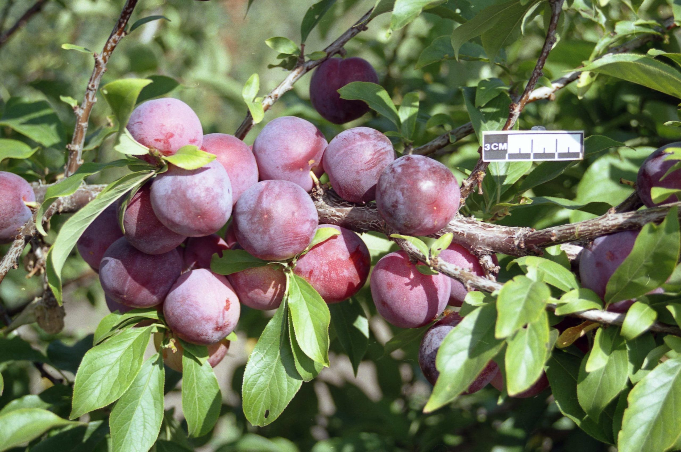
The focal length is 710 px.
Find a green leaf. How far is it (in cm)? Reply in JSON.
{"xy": [82, 224], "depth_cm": 26.5}
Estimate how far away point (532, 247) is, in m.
0.28
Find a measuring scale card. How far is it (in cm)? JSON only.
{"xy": [532, 145], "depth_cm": 29.7}
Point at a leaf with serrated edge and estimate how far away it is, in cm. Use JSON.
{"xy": [109, 370], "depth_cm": 29.7}
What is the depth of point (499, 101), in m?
0.34
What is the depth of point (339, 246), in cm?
30.7
